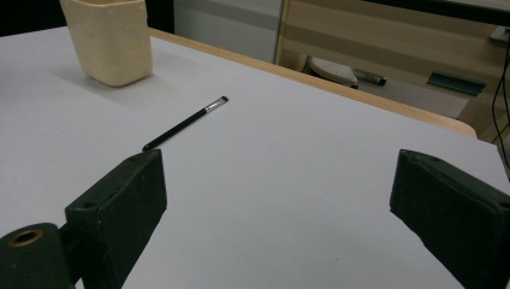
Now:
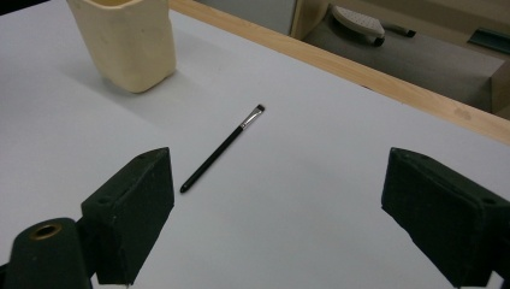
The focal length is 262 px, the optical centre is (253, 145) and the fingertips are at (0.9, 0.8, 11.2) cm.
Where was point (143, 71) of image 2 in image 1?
[121, 65]
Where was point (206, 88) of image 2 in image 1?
[177, 86]
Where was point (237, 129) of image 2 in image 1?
[201, 111]
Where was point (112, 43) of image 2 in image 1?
[95, 37]
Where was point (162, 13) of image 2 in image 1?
[141, 18]
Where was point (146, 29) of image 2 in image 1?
[125, 28]
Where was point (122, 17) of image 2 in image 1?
[105, 14]
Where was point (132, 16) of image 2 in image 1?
[114, 14]
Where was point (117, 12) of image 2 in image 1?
[101, 9]
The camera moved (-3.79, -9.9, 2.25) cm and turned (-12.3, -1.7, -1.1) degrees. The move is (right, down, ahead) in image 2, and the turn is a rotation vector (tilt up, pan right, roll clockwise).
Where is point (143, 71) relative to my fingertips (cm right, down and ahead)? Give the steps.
Same point in image 1: (121, 65)
Lens distortion: small
With the camera's turn undone = (121, 65) rotated by (12.3, 1.7, 1.1) degrees = (121, -3)
Shift in y = -3 - 71 = -74 px
Pixels from centre = -3 - 145 = -148 px
Depth = (focal length × move down - pixels from centre × move ahead) / shift = (262 × (-9.9) - (-148) × 2.25) / (-74) = (-2593.8 - (-333)) / (-74) = -2260.8 / (-74) = 30.6 cm
Right of the camera = (x - centre x) × depth / focal length = (143 - 253) × 30.6 / 262 = -12.8 cm
Down from the camera = (y - centre y) × depth / focal length = (71 - 145) × 30.6 / 262 = -8.6 cm
Offset = (right, down, depth) - fingertips = (-12.8, -8.6, 30.6) - (0.9, 0.8, 11.2) = (-13.7, -9.4, 19.4) cm
Would the fingertips close on that exact spot? no
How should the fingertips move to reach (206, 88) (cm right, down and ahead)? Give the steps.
Same point in image 1: (177, 86)
Lens distortion: small
With the camera's turn undone = (177, 86) rotated by (12.3, 1.7, 1.1) degrees = (182, 22)
Shift in y = 22 - 88 = -66 px
Pixels from centre = 22 - 145 = -123 px
Depth = (focal length × move down - pixels from centre × move ahead) / shift = (262 × (-9.9) - (-123) × 2.25) / (-66) = (-2593.8 - (-276.75)) / (-66) = -2317.05 / (-66) = 35.1 cm
Right of the camera = (x - centre x) × depth / focal length = (206 - 253) × 35.1 / 262 = -6.3 cm
Down from the camera = (y - centre y) × depth / focal length = (88 - 145) × 35.1 / 262 = -7.6 cm
Offset = (right, down, depth) - fingertips = (-6.3, -7.6, 35.1) - (0.9, 0.8, 11.2) = (-7.2, -8.4, 23.9) cm
Would the fingertips close on that exact spot? no
